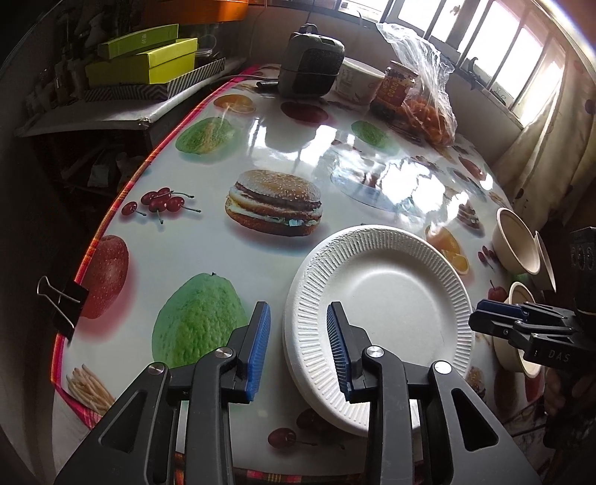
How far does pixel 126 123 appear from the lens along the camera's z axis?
0.265 m

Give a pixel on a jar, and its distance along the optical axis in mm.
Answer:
(395, 88), 342 mm

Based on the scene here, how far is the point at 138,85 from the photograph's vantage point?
272mm

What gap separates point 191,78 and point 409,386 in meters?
0.542

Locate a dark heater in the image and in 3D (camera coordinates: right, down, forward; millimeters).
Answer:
(311,69), at (26, -311, 303)

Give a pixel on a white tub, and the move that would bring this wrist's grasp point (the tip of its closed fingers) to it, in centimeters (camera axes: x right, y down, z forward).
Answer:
(358, 84), offset (13.2, -38.9, 25.1)

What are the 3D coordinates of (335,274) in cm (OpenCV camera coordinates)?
(3.0, 1.8, 17.3)

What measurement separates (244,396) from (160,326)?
114mm

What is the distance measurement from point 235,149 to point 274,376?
0.785ft

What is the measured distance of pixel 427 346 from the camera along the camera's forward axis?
0.161 metres

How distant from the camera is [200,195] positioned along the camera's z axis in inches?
8.08

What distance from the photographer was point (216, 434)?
0.042m

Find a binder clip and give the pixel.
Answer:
(62, 300)

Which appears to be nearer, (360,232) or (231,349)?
(231,349)

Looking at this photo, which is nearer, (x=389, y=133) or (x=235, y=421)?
(x=235, y=421)

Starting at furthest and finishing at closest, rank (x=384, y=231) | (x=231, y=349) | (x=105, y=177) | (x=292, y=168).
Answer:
(x=105, y=177) > (x=292, y=168) > (x=384, y=231) > (x=231, y=349)

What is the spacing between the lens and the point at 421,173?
32.0 cm

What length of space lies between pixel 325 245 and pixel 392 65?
1.383ft

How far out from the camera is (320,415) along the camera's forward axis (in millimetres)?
119

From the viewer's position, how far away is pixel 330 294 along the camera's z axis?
0.167 metres

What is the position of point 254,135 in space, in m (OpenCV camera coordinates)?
(-0.055, -0.150, 0.269)
